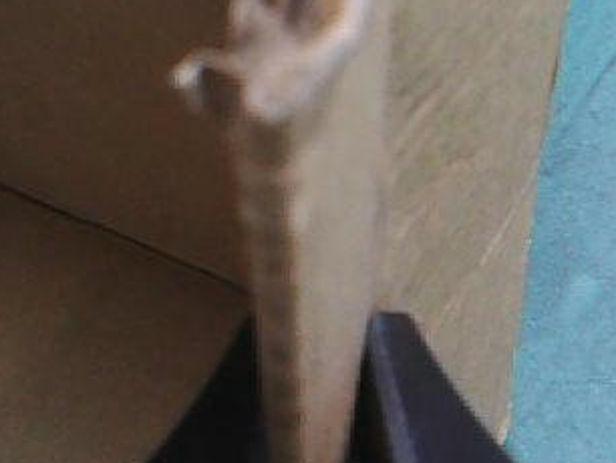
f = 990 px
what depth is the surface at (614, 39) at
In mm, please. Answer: roughly 319 mm
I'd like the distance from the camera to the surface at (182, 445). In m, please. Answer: roughly 0.09 m
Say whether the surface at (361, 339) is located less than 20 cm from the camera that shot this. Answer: yes
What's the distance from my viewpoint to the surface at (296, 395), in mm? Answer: roughly 86 mm
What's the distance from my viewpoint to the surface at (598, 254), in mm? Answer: roughly 273 mm
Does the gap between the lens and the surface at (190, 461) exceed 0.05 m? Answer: yes
